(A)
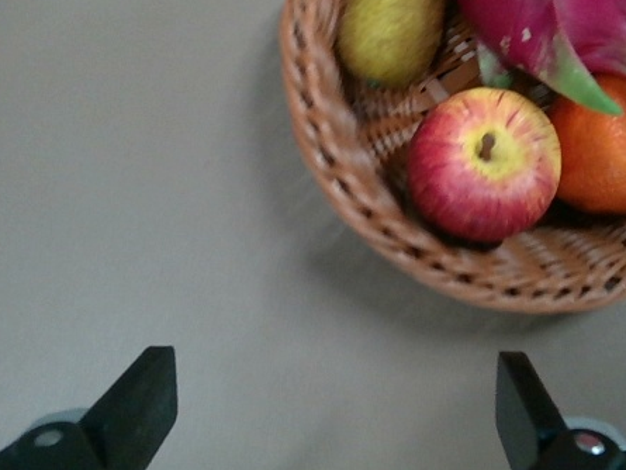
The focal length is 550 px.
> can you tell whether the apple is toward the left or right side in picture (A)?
right
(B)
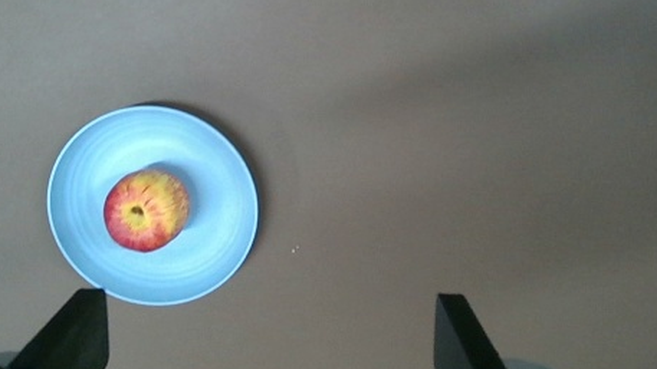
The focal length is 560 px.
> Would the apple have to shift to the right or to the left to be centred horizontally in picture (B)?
right
